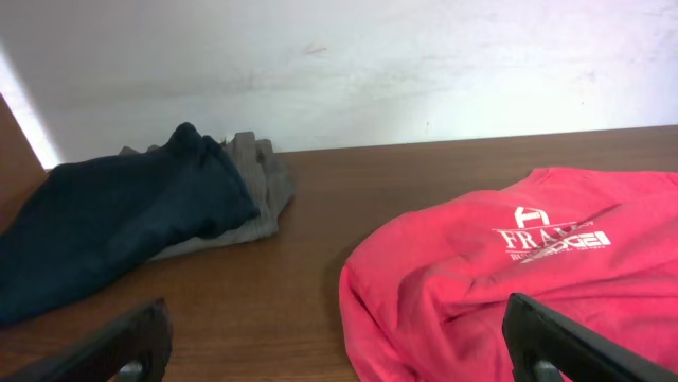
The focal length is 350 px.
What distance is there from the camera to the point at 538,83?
56.8cm

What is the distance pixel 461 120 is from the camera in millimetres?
601

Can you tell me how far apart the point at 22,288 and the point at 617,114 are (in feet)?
2.80

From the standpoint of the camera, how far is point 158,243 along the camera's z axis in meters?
0.35

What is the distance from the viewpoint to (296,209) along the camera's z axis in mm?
459

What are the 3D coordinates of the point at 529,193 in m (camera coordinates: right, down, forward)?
(0.234, 0.002, 0.423)

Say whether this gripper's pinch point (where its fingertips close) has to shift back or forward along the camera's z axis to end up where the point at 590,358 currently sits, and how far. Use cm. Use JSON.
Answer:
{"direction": "back", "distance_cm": 3.2}

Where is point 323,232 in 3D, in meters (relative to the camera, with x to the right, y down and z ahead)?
(-0.020, 0.048, 0.410)

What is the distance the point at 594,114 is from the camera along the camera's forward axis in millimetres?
592

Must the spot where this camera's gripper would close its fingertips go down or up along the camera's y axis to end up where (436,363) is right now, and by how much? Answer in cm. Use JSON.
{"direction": "down", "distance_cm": 8.8}

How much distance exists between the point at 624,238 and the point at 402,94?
36.7 cm

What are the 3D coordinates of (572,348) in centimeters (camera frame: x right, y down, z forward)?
(4.7, 3.1, 6.8)

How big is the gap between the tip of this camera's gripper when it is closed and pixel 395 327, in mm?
198

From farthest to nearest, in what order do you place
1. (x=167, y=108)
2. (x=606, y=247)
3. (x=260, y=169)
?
(x=167, y=108) > (x=260, y=169) > (x=606, y=247)

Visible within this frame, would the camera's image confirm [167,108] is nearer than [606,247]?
No

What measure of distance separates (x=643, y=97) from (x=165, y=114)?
81.8 centimetres

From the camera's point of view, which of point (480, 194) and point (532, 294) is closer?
point (532, 294)

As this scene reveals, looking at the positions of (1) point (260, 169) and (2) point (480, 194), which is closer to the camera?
(2) point (480, 194)

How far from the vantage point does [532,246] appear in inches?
13.50

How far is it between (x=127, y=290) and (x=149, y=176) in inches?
6.05

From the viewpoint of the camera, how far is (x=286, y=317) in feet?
1.01

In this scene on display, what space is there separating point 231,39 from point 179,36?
81 millimetres

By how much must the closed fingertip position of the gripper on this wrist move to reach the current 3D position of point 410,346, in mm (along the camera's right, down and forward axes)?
(54, 82, 163)

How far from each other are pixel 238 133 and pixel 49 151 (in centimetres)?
36.9

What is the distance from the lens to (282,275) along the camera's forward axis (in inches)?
13.95

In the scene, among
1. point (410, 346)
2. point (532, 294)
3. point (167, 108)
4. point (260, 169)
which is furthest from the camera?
point (167, 108)

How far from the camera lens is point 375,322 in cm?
28.6
